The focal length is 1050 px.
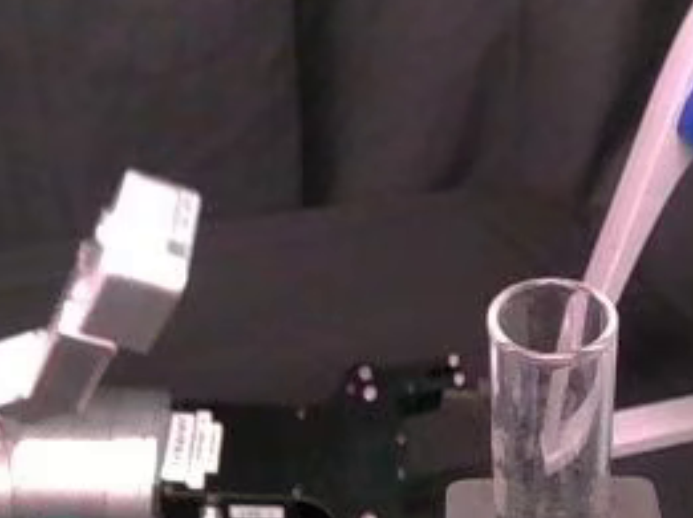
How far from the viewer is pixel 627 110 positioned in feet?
2.830

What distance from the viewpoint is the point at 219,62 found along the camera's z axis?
2.544ft

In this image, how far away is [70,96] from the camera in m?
0.770

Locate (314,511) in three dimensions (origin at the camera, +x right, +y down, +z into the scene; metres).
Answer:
(-0.011, 0.099, 0.424)

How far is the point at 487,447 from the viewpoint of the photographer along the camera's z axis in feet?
1.998

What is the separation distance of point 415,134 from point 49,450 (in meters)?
0.514

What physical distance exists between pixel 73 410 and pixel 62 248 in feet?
1.486

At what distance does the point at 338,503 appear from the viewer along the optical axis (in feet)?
1.376

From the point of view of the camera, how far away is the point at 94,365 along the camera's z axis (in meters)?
0.355

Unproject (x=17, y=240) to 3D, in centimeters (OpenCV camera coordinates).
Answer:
(-24.7, -1.6, 82.7)

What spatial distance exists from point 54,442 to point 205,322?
32.0 cm

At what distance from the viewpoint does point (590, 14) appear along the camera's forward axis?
2.699 feet

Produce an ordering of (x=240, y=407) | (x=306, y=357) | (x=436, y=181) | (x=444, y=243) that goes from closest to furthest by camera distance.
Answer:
1. (x=240, y=407)
2. (x=306, y=357)
3. (x=444, y=243)
4. (x=436, y=181)

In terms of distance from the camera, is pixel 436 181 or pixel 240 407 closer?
pixel 240 407

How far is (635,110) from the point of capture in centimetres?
86.4

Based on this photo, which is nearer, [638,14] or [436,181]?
[638,14]

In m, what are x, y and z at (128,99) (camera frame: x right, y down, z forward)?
(-0.156, -0.117, 0.778)

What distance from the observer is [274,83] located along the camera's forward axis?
2.604 feet

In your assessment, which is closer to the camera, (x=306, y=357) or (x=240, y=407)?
(x=240, y=407)

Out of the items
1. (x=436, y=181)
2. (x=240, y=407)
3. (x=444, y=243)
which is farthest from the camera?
(x=436, y=181)

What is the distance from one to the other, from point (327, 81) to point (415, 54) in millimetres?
73

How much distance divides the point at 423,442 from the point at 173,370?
6.74 inches

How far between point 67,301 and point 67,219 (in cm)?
49.1
